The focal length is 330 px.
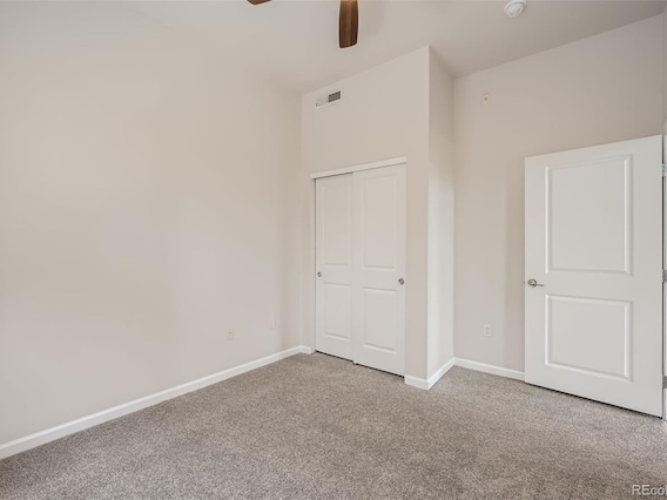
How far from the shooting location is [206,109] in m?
2.90

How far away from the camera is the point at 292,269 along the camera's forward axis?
377 cm

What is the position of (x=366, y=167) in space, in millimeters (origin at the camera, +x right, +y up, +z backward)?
(334, 827, -3275)

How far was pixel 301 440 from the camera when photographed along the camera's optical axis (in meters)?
2.07

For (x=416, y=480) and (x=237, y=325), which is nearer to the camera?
(x=416, y=480)

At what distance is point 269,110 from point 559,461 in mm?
3681

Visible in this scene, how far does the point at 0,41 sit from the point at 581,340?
4.46m

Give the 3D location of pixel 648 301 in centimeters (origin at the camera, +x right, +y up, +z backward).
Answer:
(229, -37, -239)

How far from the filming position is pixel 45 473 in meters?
1.79

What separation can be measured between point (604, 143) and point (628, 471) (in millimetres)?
2318

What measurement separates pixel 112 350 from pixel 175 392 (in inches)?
25.0

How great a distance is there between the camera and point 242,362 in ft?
10.5

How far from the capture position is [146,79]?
2514mm

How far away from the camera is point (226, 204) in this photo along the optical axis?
3.06m

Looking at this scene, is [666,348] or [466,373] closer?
[666,348]

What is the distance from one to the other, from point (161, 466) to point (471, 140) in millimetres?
3611

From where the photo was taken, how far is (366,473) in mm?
1772

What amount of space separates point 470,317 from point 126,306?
121 inches

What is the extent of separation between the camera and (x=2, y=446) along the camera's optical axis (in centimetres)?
191

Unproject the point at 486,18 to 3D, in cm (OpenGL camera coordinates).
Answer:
(116, 176, -249)

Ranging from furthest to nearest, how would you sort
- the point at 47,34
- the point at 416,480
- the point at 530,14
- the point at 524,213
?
the point at 524,213 → the point at 530,14 → the point at 47,34 → the point at 416,480

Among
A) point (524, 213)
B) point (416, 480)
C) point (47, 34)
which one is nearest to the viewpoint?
point (416, 480)

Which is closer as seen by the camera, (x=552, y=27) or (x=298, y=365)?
(x=552, y=27)
